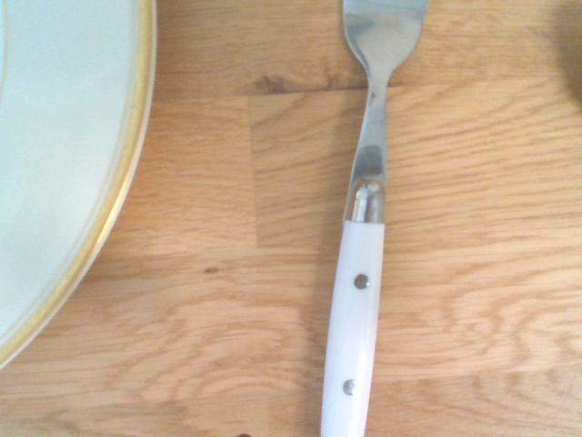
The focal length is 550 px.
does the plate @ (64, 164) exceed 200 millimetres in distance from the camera no
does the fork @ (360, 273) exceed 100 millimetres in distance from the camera yes
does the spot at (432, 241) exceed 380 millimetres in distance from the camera no
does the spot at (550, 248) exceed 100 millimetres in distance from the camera yes
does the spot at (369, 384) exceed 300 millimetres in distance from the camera no
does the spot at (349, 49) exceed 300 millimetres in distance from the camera no
